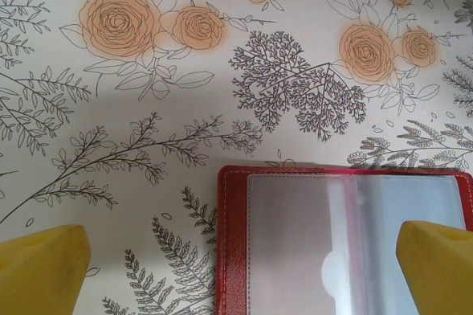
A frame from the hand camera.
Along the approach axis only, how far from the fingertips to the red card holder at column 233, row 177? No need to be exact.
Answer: 0.05 m
